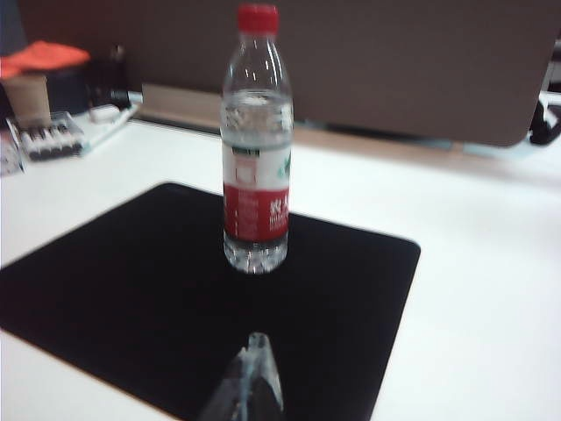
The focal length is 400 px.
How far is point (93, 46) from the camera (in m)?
0.967
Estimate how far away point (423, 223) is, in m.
0.495
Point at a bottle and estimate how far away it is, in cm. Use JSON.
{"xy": [256, 113], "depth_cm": 32.1}
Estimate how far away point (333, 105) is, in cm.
78.1
